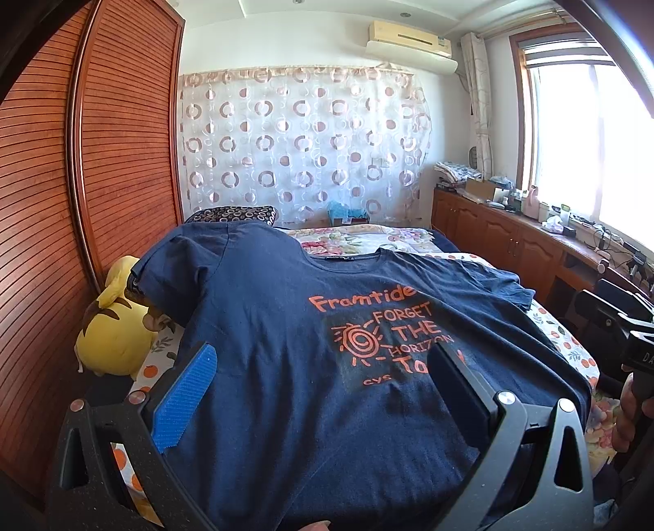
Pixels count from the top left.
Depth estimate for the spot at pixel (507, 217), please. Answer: About 1.36 metres from the camera.
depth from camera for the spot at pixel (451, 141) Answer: I'd say 2.00 metres.
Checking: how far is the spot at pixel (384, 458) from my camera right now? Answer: Somewhere near 0.16 metres.
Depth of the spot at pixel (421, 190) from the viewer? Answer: Its depth is about 2.20 metres.
